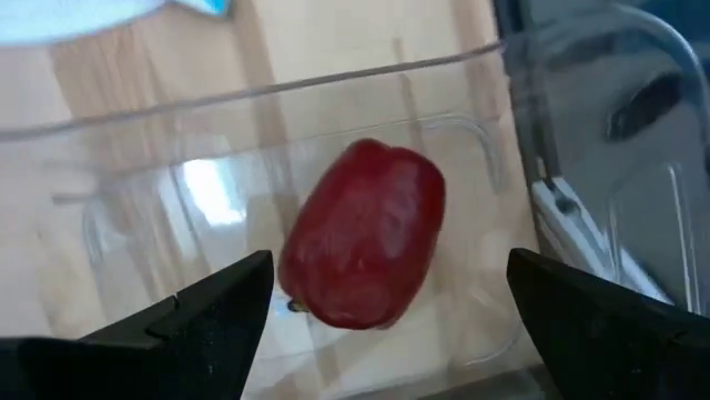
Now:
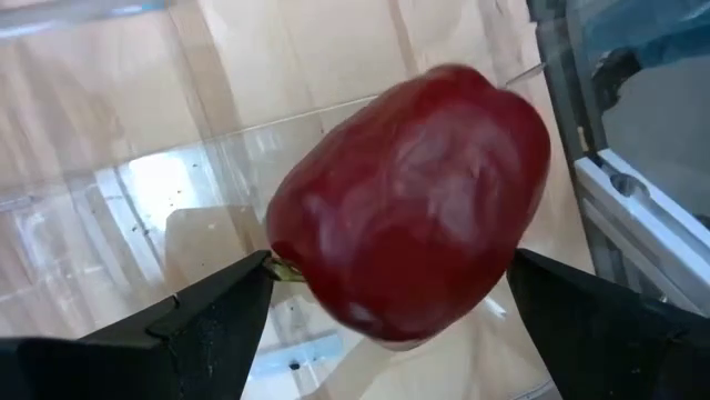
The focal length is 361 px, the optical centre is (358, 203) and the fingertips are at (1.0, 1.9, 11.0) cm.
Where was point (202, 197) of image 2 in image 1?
[258, 186]
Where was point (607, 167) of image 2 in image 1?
[557, 191]
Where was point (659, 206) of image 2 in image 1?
[584, 222]
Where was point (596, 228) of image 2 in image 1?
[544, 237]
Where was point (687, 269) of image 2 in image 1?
[589, 265]
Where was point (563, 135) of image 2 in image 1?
[524, 163]
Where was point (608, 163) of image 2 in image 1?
[558, 188]
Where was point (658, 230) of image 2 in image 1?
[577, 238]
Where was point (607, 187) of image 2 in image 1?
[551, 207]
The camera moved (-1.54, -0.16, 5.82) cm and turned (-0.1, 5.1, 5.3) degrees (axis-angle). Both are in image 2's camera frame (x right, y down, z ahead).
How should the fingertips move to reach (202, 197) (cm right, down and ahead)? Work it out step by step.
Same point in image 1: (258, 186)
Lens distortion: small, but the point shifts too little to triangulate reliably
Depth by eye ≈ 13.4 cm
Right of the camera = (x - centre x) * depth / focal length = (202 - 358) * 13.4 / 361 = -5.8 cm
Down from the camera = (y - centre y) * depth / focal length = (197 - 203) * 13.4 / 361 = -0.2 cm
Offset = (right, down, depth) - fingertips = (-5.8, -0.2, 13.4) - (1.0, 1.9, 11.0) = (-6.8, -2.1, 2.4) cm
Between the fingers? no
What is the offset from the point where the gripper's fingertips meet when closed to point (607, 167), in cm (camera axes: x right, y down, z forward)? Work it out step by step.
Same point in image 1: (557, 191)
Lens distortion: small
With the camera's turn undone = (557, 191) rotated by (0.1, -5.1, -5.3) degrees = (515, 175)
Disparity in x = 515 - 607 = -92 px
Pixels from centre = 515 - 358 = 157 px
Depth = (focal length * move right - pixels from centre * move ahead) / disparity = (361 * (-1.54) - 157 * 5.82) / (-92) = (-555.94 - 913.74) / (-92) = -1469.68 / (-92) = 16.0 cm
Right of the camera ≈ 11.2 cm
Down from the camera ≈ -1.7 cm
Offset = (right, down, depth) - fingertips = (11.2, -1.7, 16.0) - (1.0, 1.9, 11.0) = (10.2, -3.6, 5.0) cm
Between the fingers? no
